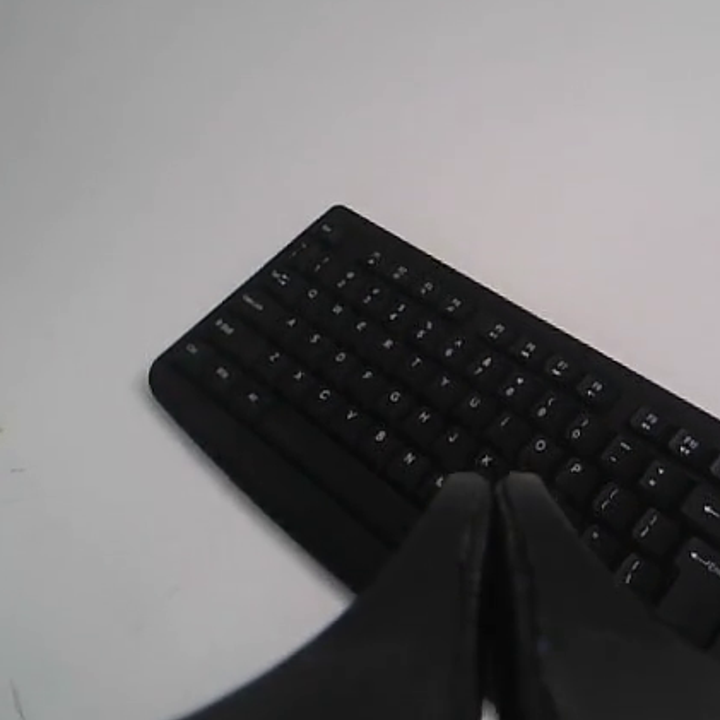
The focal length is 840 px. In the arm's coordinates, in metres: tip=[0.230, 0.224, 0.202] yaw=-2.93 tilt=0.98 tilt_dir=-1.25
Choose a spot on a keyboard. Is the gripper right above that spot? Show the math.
Keyboard: pixel (363, 373)
Where the gripper would land: below the image
Offset right in the image: about -0.088 m
Offset up in the image: about 0.177 m
Image right, in the arm's axes = (cos(yaw), sin(yaw)) = (cos(-2.93), sin(-2.93)) = (-0.978, -0.210)
Image up, in the arm's axes = (-sin(yaw), cos(yaw)) = (0.210, -0.978)
Move = offset right * image right + offset up * image up = -0.088 * (-0.978, -0.210) + 0.177 * (0.210, -0.978) = (0.123, -0.155) m
Target = tip + move = (0.230, 0.224) + (0.123, -0.155) = (0.353, 0.069) m
Distance to move = sqrt(0.123^2 + (-0.155)^2) = 0.198 m
Lined up (within 0.02 m)? 0.198 >= 0.02, so no
